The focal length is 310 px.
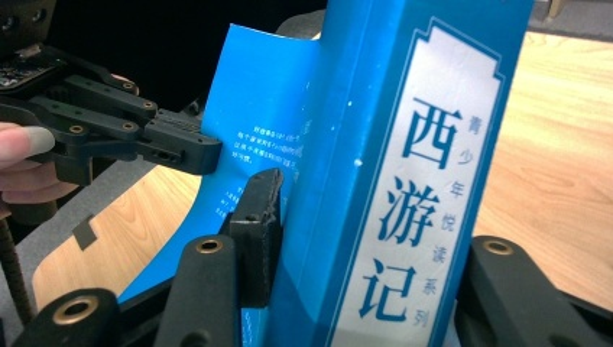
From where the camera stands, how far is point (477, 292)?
6.3 cm

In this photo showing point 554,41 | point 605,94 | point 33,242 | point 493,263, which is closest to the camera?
point 493,263

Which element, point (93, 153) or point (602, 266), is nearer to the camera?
point (93, 153)

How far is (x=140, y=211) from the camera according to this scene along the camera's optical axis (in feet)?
1.24

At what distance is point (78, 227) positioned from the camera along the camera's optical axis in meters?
0.39

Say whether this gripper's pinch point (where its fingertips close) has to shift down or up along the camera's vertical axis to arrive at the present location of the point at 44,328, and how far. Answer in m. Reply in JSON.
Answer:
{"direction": "down", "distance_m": 0.018}

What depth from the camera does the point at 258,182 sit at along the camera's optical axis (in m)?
0.10

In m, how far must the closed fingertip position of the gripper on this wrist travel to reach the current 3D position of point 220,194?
0.09

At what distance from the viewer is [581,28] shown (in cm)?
114.1

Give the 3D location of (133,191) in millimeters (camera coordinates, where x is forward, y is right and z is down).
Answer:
(407, -223, 23)

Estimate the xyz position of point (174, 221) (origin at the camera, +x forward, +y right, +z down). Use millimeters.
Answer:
(353, -148, 54)

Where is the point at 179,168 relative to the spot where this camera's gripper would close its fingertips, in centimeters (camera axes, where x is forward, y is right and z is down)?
(6.6, -8.0, -1.2)

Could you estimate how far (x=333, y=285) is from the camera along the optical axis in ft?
0.23

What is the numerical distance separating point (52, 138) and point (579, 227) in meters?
0.34

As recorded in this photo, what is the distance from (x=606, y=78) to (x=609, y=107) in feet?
0.13

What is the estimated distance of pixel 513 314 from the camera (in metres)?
0.05

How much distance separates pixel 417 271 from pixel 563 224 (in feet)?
0.75

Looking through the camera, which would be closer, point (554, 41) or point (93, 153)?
point (93, 153)

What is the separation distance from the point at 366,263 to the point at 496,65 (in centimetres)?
4.9

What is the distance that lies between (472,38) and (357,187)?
0.04 meters

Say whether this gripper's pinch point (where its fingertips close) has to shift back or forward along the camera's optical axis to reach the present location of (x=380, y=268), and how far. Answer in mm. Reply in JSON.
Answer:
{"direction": "back", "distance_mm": 42}

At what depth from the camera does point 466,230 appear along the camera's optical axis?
0.07 m

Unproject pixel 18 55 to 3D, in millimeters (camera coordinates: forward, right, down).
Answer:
(162, -149, -62)

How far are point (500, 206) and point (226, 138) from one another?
0.22 meters

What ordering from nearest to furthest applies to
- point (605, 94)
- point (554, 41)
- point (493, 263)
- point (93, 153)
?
point (493, 263) < point (93, 153) < point (605, 94) < point (554, 41)

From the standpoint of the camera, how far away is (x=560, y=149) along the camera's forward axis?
10.53 inches

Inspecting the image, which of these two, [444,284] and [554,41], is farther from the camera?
[554,41]
